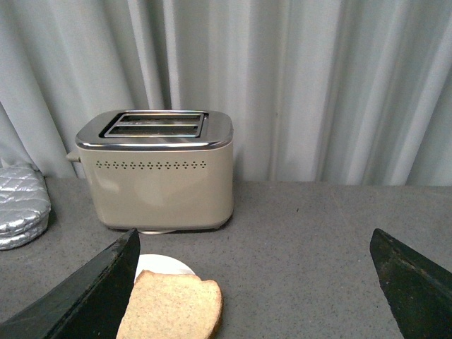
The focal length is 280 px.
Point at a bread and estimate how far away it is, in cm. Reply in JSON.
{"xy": [170, 306], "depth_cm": 35.5}
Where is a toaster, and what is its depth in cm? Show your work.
Location: (157, 166)
Opposite edges: (85, 171), (232, 171)
Size in the image = 232 − 85 = 147 px
Physical size ≈ 23.4 cm
Depth = focal length × physical size / size in the image = 280 × 23.4 / 147 = 44.6 cm
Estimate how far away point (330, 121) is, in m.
0.611
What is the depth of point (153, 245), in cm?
48.3
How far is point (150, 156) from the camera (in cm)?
41.6
